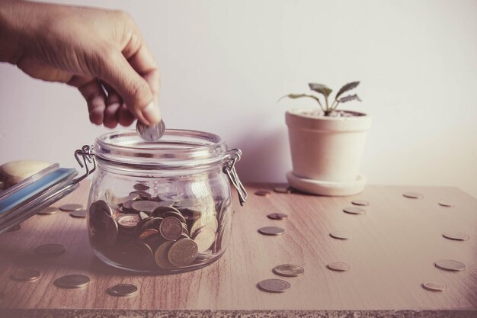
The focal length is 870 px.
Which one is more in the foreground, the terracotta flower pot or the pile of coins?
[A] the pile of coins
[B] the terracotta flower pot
A
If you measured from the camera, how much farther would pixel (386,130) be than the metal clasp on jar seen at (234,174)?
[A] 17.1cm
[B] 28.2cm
B
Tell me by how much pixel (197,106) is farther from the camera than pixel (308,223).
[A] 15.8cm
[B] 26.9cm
A
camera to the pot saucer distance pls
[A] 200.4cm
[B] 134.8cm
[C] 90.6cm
C
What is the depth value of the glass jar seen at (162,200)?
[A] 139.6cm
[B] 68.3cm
B
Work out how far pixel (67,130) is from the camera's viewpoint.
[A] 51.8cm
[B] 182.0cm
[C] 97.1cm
C
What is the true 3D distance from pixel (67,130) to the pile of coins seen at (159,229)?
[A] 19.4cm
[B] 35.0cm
B
